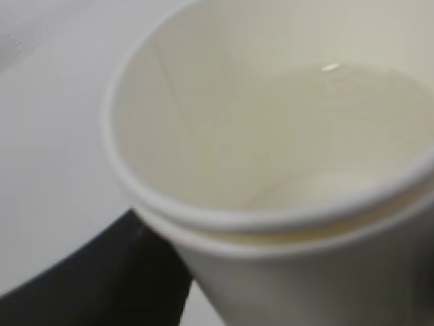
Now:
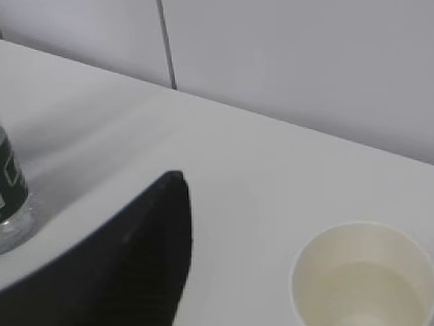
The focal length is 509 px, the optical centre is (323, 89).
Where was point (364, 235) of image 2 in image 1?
[309, 9]
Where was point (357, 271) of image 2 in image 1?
[312, 98]
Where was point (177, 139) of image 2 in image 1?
[114, 14]
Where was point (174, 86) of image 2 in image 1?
out of view
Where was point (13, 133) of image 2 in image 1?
out of view
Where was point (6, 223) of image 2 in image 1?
out of view
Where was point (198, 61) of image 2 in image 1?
out of view
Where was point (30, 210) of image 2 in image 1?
out of view
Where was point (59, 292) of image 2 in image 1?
on the gripper
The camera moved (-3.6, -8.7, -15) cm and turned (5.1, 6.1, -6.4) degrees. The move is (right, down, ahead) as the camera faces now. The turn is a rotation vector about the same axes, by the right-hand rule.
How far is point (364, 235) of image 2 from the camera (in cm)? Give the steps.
Match in image 1: (309, 9)
Lens distortion: small
Corrected for the turn = (309, 9) rotated by (-5.1, -6.1, 6.4) degrees = (261, 50)
Disparity in y = 50 - 235 = -185 px
Pixels from centre = 50 - 89 = -39 px
Depth = (focal length * move down - pixels from centre * move ahead) / disparity = (509 * (-8.7) - (-39) * (-15)) / (-185) = (-4428.3 - 585) / (-185) = -5013.3 / (-185) = 27.1 cm
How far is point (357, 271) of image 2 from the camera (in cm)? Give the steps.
Match in image 1: (312, 98)
Lens distortion: small
Corrected for the turn = (312, 98) rotated by (-5.1, -6.1, 6.4) degrees = (254, 139)
Disparity in y = 139 - 271 = -132 px
Pixels from centre = 139 - 89 = 50 px
Depth = (focal length * move down - pixels from centre * move ahead) / disparity = (509 * (-8.7) - 50 * (-15)) / (-132) = (-4428.3 - (-750)) / (-132) = -3678.3 / (-132) = 27.9 cm
